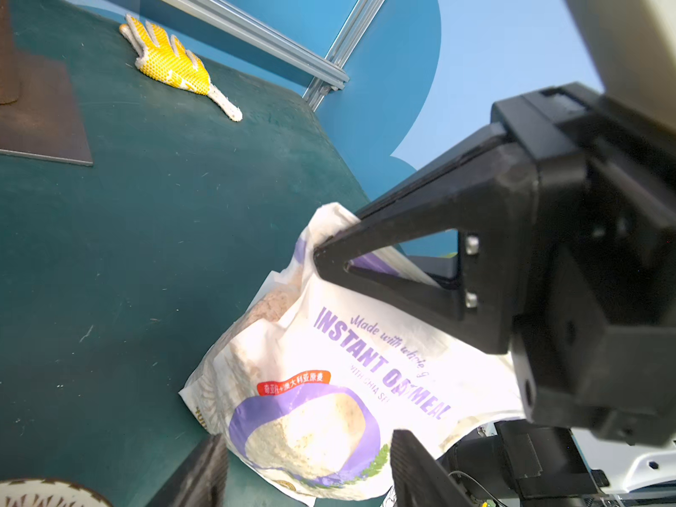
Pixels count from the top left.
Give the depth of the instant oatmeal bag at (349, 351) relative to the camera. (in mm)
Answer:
140 mm.
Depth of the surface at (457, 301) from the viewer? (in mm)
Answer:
107 mm.
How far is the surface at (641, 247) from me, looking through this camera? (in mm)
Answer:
68 mm.
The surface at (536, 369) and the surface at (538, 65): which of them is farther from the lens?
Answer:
The surface at (538, 65).
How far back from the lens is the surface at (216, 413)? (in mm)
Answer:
179 mm.
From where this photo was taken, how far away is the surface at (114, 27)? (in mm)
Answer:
375 mm.
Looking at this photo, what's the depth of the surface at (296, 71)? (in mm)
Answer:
632 mm.
